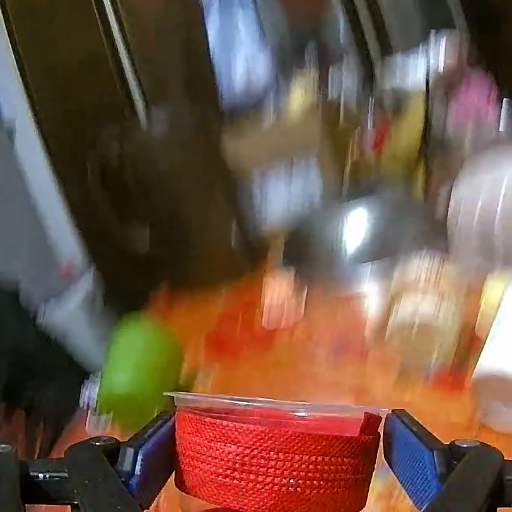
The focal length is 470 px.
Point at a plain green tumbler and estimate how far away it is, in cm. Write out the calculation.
Pixel: (144, 360)
Edge pixels: (104, 364), (179, 382)
Span in the image = sqrt((179 - 104)^2 + (382 - 364)^2) = 77 px
Actual span: about 7.0 cm
Distance = focal length * actual span / span in the image = 470 * 7.0 / 77 = 42.7 cm
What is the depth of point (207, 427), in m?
0.115
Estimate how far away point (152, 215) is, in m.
0.638
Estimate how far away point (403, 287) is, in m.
0.365
